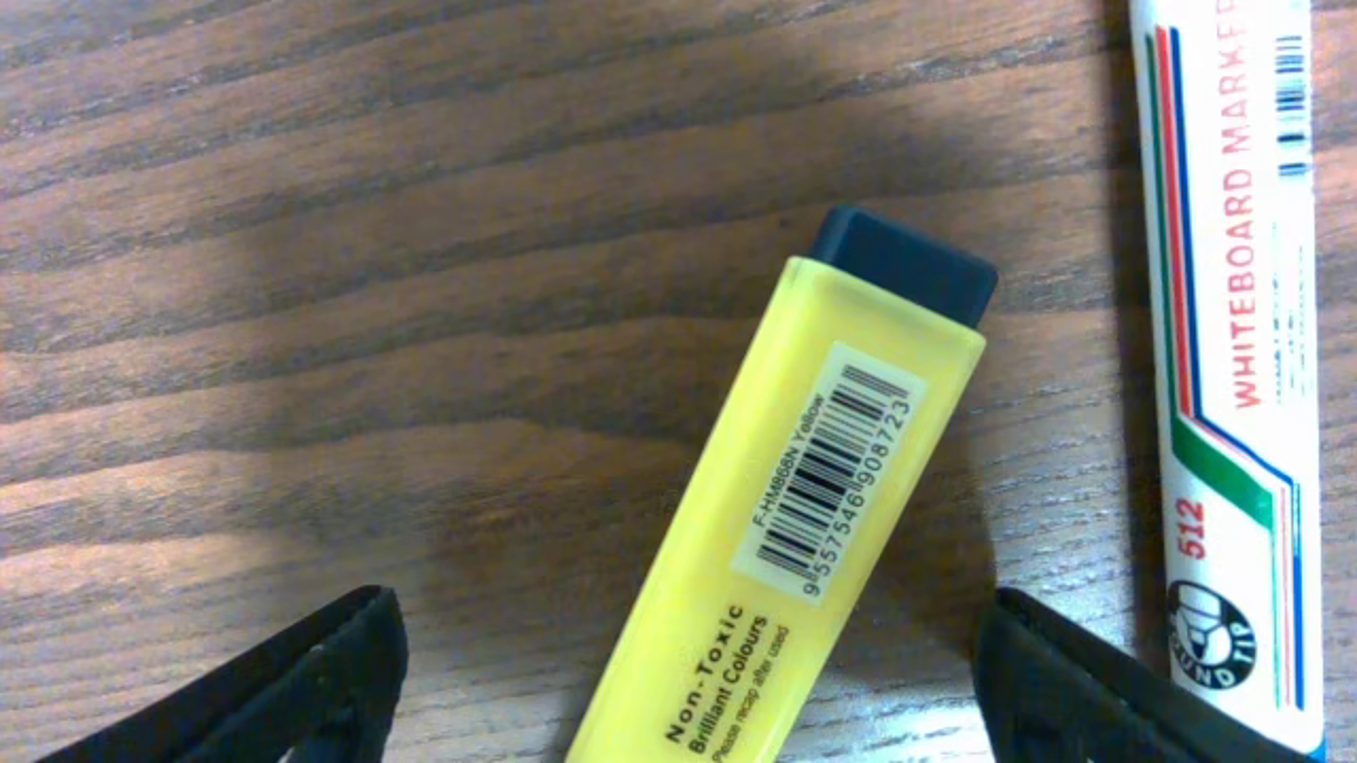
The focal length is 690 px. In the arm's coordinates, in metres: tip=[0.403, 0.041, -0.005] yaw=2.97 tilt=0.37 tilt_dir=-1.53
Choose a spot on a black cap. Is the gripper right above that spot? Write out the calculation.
Black cap: at (925, 272)
Where the gripper would land: (677, 626)
Gap right in the image ≈ 0.029 m
Gap up in the image ≈ 0.049 m
Image right, in the arm's axes = (cos(yaw), sin(yaw)) = (cos(2.97), sin(2.97)) = (-0.985, 0.171)
Image up, in the arm's axes = (-sin(yaw), cos(yaw)) = (-0.171, -0.985)
Move = gap right × image right + gap up × image up = 0.029 × (-0.985, 0.171) + 0.049 × (-0.171, -0.985) = (-0.037, -0.043) m
Goal = tip + move = (0.403, 0.041) + (-0.037, -0.043) = (0.366, -0.002) m
Length of the move = √((-0.037)² + (-0.043)²) = 0.057 m
Lined up (within 0.02 m)? 0.057 ≥ 0.02, so no
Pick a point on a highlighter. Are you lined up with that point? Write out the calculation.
Highlighter: at (870, 346)
Where the gripper would land: (677, 626)
Gap right in the image ≈ 0.022 m
Gap up in the image ≈ 0.040 m
Image right, in the arm's axes = (cos(yaw), sin(yaw)) = (cos(2.97), sin(2.97)) = (-0.985, 0.171)
Image up, in the arm's axes = (-sin(yaw), cos(yaw)) = (-0.171, -0.985)
Move = gap right × image right + gap up × image up = 0.022 × (-0.985, 0.171) + 0.040 × (-0.171, -0.985) = (-0.029, -0.036) m
Goal = tip + move = (0.403, 0.041) + (-0.029, -0.036) = (0.374, 0.005) m
Length of the move = √((-0.029)² + (-0.036)²) = 0.046 m
Lined up (within 0.02 m)? 0.046 ≥ 0.02, so no
